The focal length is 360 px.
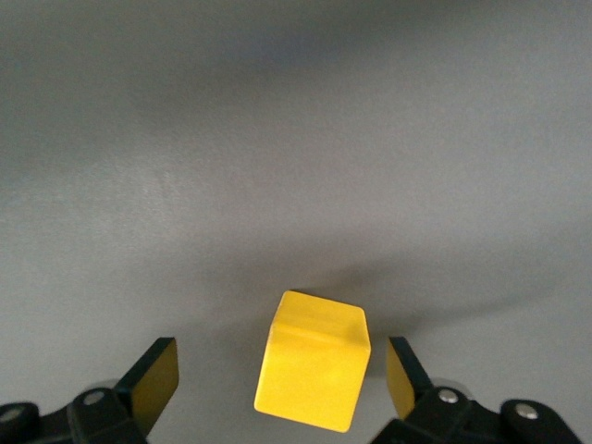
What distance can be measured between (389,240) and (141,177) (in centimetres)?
15.4

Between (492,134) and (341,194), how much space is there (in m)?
0.089

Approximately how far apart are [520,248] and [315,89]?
5.83 inches

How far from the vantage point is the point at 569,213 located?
0.652 ft

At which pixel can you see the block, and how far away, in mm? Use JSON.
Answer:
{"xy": [314, 375], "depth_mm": 167}

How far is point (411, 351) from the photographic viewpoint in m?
0.135

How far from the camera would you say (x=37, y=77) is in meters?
0.214

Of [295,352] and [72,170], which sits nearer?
[295,352]

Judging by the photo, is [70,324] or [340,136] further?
[70,324]

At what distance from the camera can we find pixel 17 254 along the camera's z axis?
0.766ft

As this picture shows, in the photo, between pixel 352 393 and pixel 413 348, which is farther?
pixel 413 348

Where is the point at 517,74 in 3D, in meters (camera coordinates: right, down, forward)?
(0.117, -0.080, 0.190)

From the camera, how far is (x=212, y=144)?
210mm

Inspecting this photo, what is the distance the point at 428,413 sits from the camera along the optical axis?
0.317ft

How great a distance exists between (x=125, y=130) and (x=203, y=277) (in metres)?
0.101

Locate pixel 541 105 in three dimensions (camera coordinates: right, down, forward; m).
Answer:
(0.131, -0.064, 0.191)

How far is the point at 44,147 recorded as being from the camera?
0.722 ft

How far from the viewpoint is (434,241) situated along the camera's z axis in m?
0.208
